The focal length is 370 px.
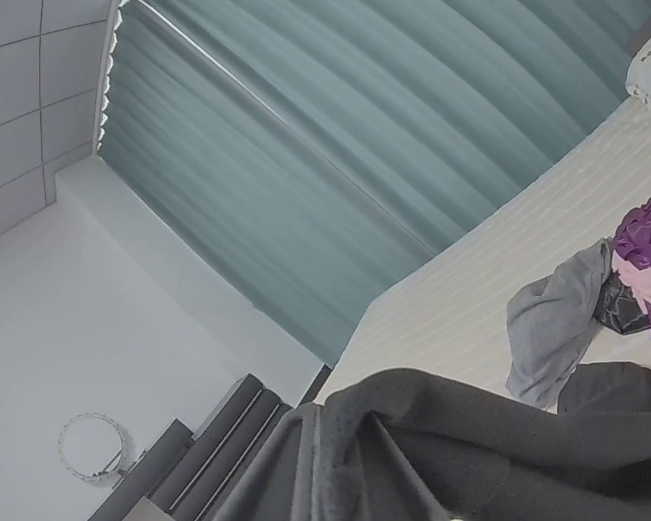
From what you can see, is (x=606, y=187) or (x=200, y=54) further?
(x=200, y=54)

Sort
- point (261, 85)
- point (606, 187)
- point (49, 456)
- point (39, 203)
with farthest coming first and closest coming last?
point (39, 203) → point (49, 456) → point (261, 85) → point (606, 187)

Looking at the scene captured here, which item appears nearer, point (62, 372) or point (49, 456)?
point (49, 456)

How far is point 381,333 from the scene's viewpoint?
4.929 feet

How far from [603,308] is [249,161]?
2.083 meters

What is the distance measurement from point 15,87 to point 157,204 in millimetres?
1483

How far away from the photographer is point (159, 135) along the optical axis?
8.235 ft

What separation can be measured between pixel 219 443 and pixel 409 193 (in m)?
2.165

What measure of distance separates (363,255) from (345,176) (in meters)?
0.533

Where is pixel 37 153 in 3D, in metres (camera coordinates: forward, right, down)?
(2.377, -2.271, -0.782)

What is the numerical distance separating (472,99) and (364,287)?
4.557 feet

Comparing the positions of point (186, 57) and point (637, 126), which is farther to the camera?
point (186, 57)

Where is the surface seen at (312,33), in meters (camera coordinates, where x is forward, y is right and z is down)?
(1.591, -0.059, -1.087)

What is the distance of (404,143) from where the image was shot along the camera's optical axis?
174.6cm

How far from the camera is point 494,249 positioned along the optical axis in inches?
45.17

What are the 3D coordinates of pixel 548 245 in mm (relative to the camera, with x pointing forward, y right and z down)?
(867, 571, -29)

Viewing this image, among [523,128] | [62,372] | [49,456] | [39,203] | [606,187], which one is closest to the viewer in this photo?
[606,187]

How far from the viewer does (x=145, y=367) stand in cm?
278.6

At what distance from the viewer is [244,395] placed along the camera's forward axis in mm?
2802

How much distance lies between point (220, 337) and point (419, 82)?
2352mm

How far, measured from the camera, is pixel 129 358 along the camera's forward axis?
108.63 inches

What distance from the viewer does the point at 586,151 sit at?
3.258 feet

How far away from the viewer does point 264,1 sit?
1.574m
